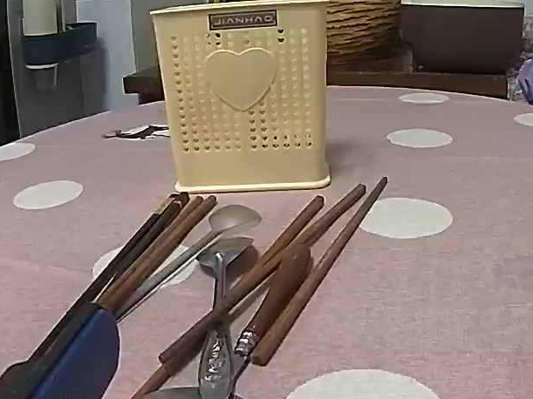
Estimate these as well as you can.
the cream perforated utensil holder at (242, 68) width (real) ... 129 mm
the cream perforated utensil holder at (242, 68) camera range ... 413 mm
